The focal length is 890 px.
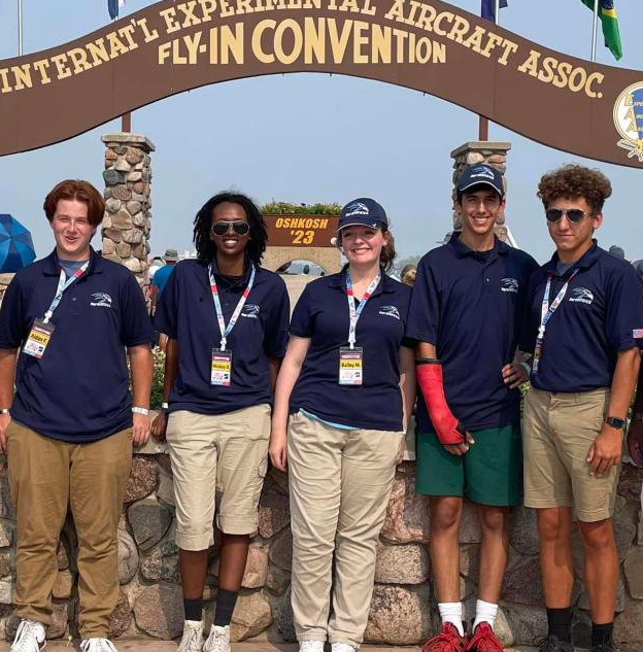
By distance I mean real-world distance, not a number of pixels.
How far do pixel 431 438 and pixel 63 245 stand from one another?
177 cm

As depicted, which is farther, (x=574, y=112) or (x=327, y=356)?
(x=574, y=112)

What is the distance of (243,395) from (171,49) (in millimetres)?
7794

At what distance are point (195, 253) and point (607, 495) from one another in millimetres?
2085

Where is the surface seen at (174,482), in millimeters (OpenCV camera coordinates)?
(-626, 666, 3810)

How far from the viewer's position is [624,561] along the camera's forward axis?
4194 mm

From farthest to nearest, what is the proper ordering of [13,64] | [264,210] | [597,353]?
[264,210] > [13,64] > [597,353]

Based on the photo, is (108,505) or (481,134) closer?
(108,505)

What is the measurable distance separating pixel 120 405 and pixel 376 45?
800 centimetres

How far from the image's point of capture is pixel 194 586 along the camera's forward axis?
3.84 metres

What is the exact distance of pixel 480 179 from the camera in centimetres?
369

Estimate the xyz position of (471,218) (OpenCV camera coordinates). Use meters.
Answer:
(0.63, -0.45, 3.80)

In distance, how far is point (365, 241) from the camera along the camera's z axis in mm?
3773

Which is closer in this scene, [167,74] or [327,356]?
[327,356]

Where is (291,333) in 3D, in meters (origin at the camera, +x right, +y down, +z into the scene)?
(-0.13, 0.03, 3.85)

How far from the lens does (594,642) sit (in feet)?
12.4

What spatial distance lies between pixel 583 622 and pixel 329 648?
120 cm

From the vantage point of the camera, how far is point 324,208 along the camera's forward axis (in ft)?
64.1

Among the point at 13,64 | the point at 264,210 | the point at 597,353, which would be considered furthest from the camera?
the point at 264,210

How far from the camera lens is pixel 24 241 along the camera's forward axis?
13404mm

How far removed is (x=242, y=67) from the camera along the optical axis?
10673 millimetres

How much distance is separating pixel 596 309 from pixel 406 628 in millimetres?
1723

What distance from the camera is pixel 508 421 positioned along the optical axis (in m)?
3.84
